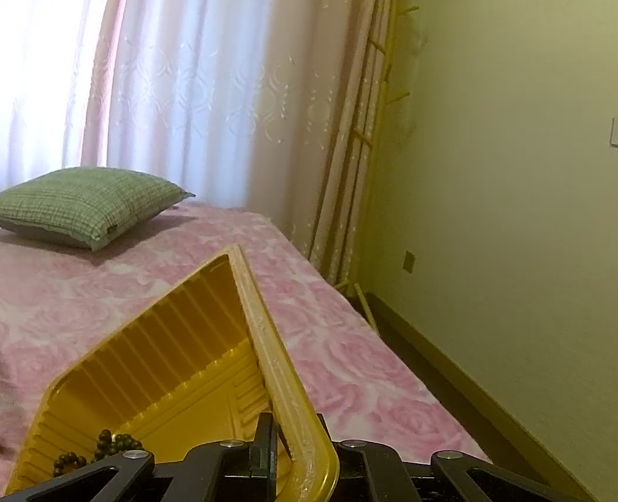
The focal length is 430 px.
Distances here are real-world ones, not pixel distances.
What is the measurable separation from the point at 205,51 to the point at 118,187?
3.669 feet

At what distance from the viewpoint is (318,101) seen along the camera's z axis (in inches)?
76.86

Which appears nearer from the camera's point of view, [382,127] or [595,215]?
[595,215]

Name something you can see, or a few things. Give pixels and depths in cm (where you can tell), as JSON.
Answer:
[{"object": "yellow wall", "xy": [556, 206], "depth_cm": 122.3}, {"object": "dark bead bracelet", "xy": [100, 447]}, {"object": "yellow tray", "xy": [174, 359], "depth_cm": 32.3}, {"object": "green cushion", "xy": [83, 206], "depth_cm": 82.8}]

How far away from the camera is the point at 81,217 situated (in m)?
0.807

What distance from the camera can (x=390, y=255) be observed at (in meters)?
2.211

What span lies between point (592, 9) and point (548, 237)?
784 millimetres

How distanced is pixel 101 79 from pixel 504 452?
210.4 centimetres

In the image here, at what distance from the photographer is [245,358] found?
0.937 feet

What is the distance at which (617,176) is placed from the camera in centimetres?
99.8

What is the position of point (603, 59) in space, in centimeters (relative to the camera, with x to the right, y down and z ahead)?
(87.6, -61.5, 101.4)

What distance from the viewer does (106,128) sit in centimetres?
169.8

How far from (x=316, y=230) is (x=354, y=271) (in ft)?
1.052

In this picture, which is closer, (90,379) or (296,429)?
(296,429)

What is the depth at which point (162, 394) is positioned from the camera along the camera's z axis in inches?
12.73

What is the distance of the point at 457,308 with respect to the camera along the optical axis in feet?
5.480

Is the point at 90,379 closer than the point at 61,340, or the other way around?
the point at 90,379

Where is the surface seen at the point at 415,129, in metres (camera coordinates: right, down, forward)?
(0.512, -0.599, 2.034)
